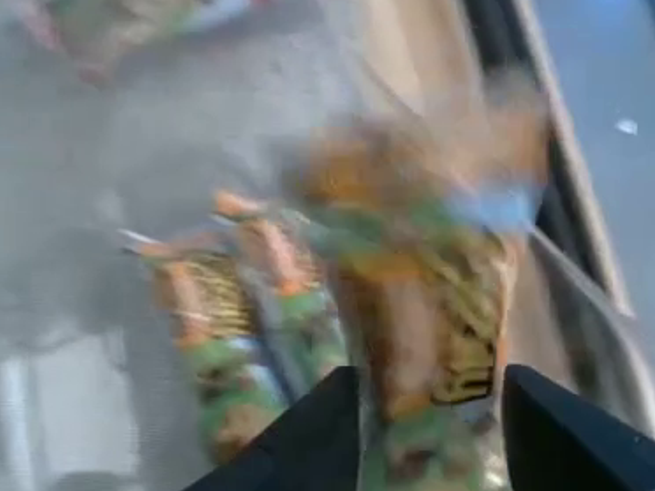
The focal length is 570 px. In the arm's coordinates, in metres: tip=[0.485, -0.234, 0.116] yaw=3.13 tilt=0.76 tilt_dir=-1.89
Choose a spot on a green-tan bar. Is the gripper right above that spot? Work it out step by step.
Green-tan bar: at (430, 368)
Spot straight below the gripper: (401, 404)
Error right in the picture ≈ 0.006 m
Error up in the picture ≈ 0.007 m
Picture right, in the arm's axes = (cos(yaw), sin(yaw)) = (cos(3.13), sin(3.13)) = (-1.000, 0.012)
Picture up, in the arm's axes = (-sin(yaw), cos(yaw)) = (-0.012, -1.000)
Move = error right · picture right + error up · picture up = 0.006 · (-1.000, 0.012) + 0.007 · (-0.012, -1.000) = (-0.006, -0.007) m
Target = tip + move = (0.485, -0.234) + (-0.006, -0.007) = (0.479, -0.241) m
Distance to move = √((-0.006)² + (-0.007)²) = 0.009 m
Lined up (within 0.02 m)? 0.009 < 0.02, so yes
